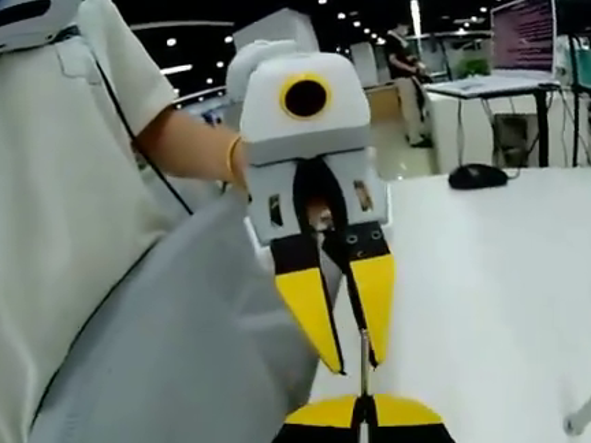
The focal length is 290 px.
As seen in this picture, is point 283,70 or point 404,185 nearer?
point 283,70

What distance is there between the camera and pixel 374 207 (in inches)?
5.87

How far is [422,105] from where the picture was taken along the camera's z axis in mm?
3228

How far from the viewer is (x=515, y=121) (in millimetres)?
1707

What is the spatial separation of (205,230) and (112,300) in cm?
11.4

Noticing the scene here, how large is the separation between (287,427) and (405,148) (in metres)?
3.664

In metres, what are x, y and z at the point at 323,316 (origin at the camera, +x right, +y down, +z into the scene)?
(0.011, 0.039, 0.114)

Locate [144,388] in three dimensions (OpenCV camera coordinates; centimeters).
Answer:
(-12.3, 11.7, 17.3)

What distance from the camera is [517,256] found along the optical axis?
10.11 inches

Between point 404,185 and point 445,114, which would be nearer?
point 404,185

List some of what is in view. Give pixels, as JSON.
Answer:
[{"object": "cotter pin", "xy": [364, 346]}]

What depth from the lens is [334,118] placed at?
0.503ft

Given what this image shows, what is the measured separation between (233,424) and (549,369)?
273mm

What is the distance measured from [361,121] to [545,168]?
1.698ft

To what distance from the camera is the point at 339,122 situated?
0.155 metres

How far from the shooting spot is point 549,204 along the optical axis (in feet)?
1.035

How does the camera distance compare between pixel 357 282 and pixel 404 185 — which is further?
pixel 404 185

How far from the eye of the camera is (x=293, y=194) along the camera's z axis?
0.162 meters
